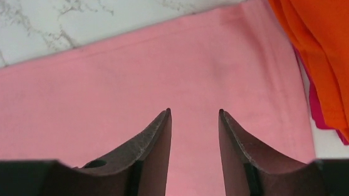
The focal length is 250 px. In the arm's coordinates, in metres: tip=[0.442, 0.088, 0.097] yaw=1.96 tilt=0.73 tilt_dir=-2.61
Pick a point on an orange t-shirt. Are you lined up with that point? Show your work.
Orange t-shirt: at (324, 14)
Where the gripper would land if it went straight down: (206, 92)
Error right in the image ≈ 0.081 m
Error up in the image ≈ 0.062 m
Image right, in the arm's axes = (cos(yaw), sin(yaw)) = (cos(1.96), sin(1.96)) = (-0.379, 0.925)
Image up, in the arm's axes = (-sin(yaw), cos(yaw)) = (-0.925, -0.379)
Move = error right × image right + error up × image up = 0.081 × (-0.379, 0.925) + 0.062 × (-0.925, -0.379) = (-0.088, 0.051) m
New position = tip + move = (0.442, 0.088) + (-0.088, 0.051) = (0.354, 0.139) m
Distance to move = √((-0.088)² + 0.051²) = 0.102 m
Lined up (within 0.02 m)? 0.102 ≥ 0.02, so no
